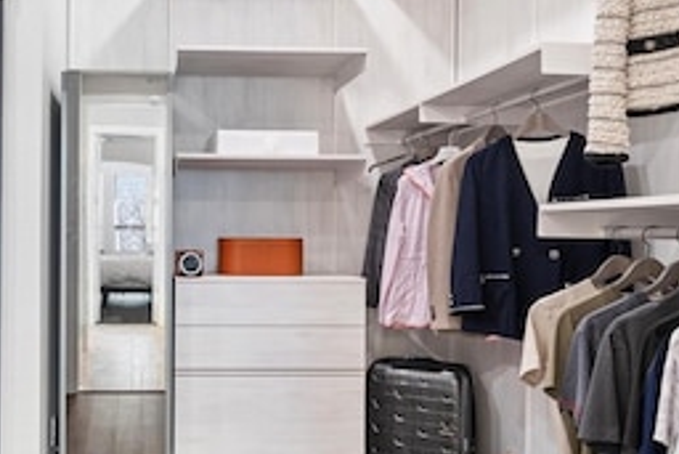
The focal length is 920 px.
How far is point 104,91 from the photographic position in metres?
3.38

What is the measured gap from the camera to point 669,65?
2.43 metres

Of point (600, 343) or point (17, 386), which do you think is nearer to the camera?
point (600, 343)

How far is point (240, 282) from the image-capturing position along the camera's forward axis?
3.75 meters

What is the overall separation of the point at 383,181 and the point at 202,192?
0.81 m

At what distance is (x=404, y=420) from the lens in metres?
3.87

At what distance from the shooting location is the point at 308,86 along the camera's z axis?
431 cm

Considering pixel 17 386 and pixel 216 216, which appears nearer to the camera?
pixel 17 386

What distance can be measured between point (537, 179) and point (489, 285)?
41cm

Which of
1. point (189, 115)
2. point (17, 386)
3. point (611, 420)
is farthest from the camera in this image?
point (189, 115)

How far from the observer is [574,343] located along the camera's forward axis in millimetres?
2391

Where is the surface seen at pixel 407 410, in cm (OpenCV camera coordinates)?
(25, 74, 387)

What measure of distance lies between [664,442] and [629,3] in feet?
3.64

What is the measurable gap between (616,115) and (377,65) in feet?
6.47

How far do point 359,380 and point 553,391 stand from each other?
1.35m

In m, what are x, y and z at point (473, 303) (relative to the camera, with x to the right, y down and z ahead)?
(0.43, 0.26, 3.30)

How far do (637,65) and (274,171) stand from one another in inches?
79.0

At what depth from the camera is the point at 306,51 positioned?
378 centimetres

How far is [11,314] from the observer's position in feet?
9.92

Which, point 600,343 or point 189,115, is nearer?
point 600,343

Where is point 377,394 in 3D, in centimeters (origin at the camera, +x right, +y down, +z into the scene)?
(14, 69, 392)

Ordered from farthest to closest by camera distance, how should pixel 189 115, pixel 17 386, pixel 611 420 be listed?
pixel 189 115, pixel 17 386, pixel 611 420

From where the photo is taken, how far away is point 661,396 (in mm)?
2066
